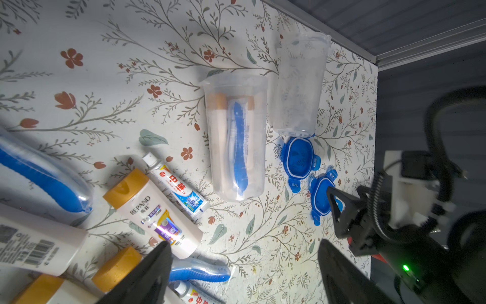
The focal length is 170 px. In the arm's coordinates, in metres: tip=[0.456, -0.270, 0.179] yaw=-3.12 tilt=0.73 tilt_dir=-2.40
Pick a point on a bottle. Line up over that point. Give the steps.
Bottle: at (135, 196)
Spot straight below the gripper: (178, 194)
Offset right in the picture: about -0.046 m
Offset up in the picture: about 0.006 m
Picture right, in the arm's axes = (cos(yaw), sin(yaw)) = (cos(-3.12), sin(-3.12)) = (-1.000, -0.022)
Picture up, in the arm's axes = (-sin(yaw), cos(yaw)) = (0.022, -1.000)
Move = offset right * picture right + offset up * picture up = -0.046 * (-1.000, -0.022) + 0.006 * (0.022, -1.000) = (0.046, -0.005) m
Goal = tip + move = (0.456, -0.270) + (0.046, -0.005) = (0.502, -0.275) m
Distance to move = sqrt(0.046^2 + (-0.005)^2) = 0.046 m
Lined up to begin with (within 0.02 m)? 0.046 >= 0.02, so no
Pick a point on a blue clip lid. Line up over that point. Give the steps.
Blue clip lid: at (319, 184)
Spot straight below the gripper: (178, 194)
Offset right in the picture: about 0.310 m
Offset up in the picture: about -0.022 m (as if seen from straight overhead; perspective puts the point's pixel above the landing spot)
Picture right, in the arm's axes = (cos(yaw), sin(yaw)) = (cos(-3.12), sin(-3.12)) = (-1.000, -0.022)
Picture up, in the arm's axes = (-sin(yaw), cos(yaw)) = (0.022, -1.000)
Move = offset right * picture right + offset up * picture up = 0.310 * (-1.000, -0.022) + (-0.022) * (0.022, -1.000) = (-0.310, 0.015) m
Goal = tip + move = (0.456, -0.270) + (-0.310, 0.015) = (0.146, -0.255) m
Distance to move = sqrt((-0.310)^2 + 0.015^2) = 0.310 m
Lined up to begin with (within 0.02 m)? 0.310 >= 0.02, so no
